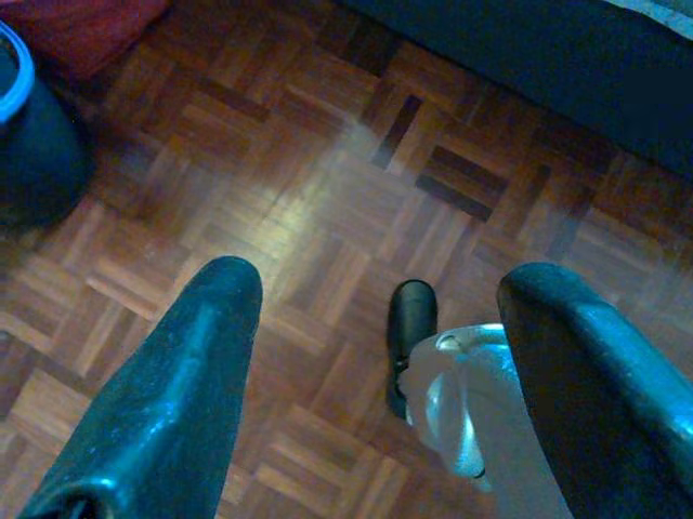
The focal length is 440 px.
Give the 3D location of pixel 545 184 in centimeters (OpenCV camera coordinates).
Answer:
(31.1, -11.5, 67.2)

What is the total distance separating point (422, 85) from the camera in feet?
2.24

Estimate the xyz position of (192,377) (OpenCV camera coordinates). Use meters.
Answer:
(-0.021, 0.017, 0.060)

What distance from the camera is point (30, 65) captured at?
470mm

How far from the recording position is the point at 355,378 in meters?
0.66

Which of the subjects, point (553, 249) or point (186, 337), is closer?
point (186, 337)

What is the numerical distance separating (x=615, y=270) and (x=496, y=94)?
33.2cm

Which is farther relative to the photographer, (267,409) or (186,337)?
(267,409)

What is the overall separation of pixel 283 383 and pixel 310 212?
0.867 feet

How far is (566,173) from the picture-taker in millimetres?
672

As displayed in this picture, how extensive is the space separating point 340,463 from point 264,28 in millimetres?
692

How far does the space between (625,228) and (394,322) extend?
39.3 centimetres

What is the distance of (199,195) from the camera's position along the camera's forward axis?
676mm

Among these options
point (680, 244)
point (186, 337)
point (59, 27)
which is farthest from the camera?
point (680, 244)

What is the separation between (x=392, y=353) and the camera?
635 mm

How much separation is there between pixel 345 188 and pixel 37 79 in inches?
16.10

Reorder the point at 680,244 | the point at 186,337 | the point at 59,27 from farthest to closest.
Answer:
the point at 680,244, the point at 59,27, the point at 186,337

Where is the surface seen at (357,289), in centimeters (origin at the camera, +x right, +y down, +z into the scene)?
(1.8, 4.7, 66.6)

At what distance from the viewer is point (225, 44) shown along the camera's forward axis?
694 millimetres

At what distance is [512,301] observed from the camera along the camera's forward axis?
0.314ft

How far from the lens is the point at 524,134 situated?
0.68 meters

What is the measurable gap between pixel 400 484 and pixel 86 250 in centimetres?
60.3

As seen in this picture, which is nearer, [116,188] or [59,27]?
[59,27]
